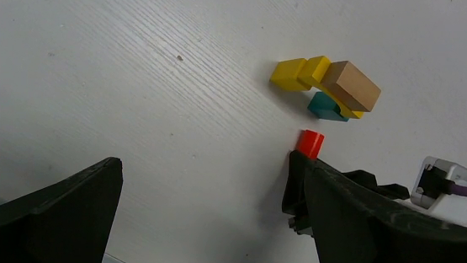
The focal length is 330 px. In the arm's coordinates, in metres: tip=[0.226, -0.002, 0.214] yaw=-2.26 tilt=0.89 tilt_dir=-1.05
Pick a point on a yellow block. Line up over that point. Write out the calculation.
Yellow block: pixel (284, 75)
Where the gripper would land: (140, 132)
Error right in the picture: about 0.148 m
Error up in the picture: about 0.059 m
Picture right, in the arm's axes = (cos(yaw), sin(yaw)) = (cos(-2.26), sin(-2.26)) = (-0.636, -0.772)
Picture up, in the arm's axes = (-sin(yaw), cos(yaw)) = (0.772, -0.636)
Move = error right * picture right + error up * picture up = 0.148 * (-0.636, -0.772) + 0.059 * (0.772, -0.636) = (-0.049, -0.152) m
New position = tip + move = (0.226, -0.002) + (-0.049, -0.152) = (0.177, -0.154) m
Distance to move = sqrt((-0.049)^2 + (-0.152)^2) = 0.160 m
Lined up before moving (within 0.02 m)? 0.160 >= 0.02, so no
